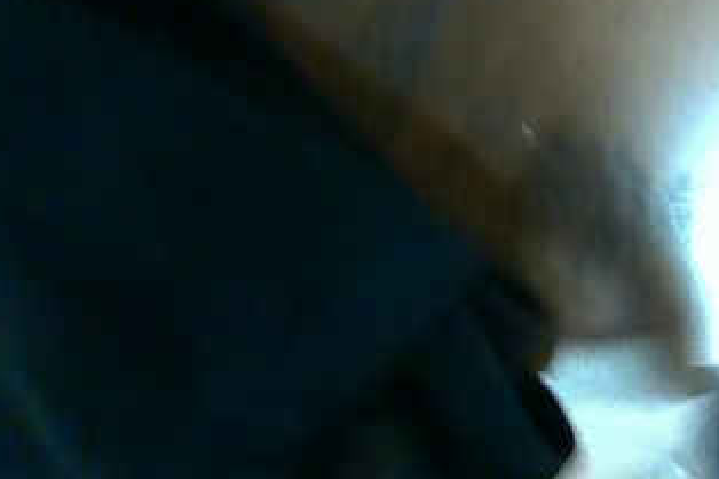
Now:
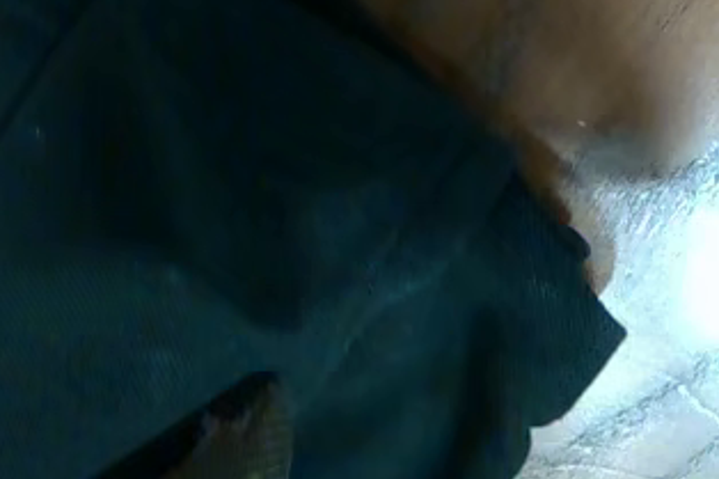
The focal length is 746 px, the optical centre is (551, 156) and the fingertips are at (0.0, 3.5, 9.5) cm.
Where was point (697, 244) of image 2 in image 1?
[699, 283]
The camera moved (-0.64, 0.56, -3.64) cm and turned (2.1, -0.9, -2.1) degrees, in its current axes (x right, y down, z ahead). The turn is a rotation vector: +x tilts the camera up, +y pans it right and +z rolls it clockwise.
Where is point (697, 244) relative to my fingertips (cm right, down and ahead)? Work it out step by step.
Same point in image 1: (699, 283)
Lens distortion: small
Corrected for the turn = (699, 283) rotated by (-2.1, 0.9, 2.1) degrees = (707, 317)
Shift in y = 317 - 244 = 73 px
Pixels from centre = 317 - 156 = 161 px
Depth = (focal length * move down - pixels from centre * move ahead) / shift = (746 * 0.56 - 161 * (-3.64)) / 73 = (417.76 - (-586.04)) / 73 = 1003.8 / 73 = 13.8 cm
Right of the camera = (x - centre x) * depth / focal length = (697 - 551) * 13.8 / 746 = 2.7 cm
Down from the camera = (y - centre y) * depth / focal length = (244 - 156) * 13.8 / 746 = 1.6 cm
From the fingertips = (right, down, depth) - fingertips = (2.7, 1.6, 13.8) - (0.0, 3.5, 9.5) = (2.7, -1.9, 4.3) cm
Would closing now pinch that exact spot? no
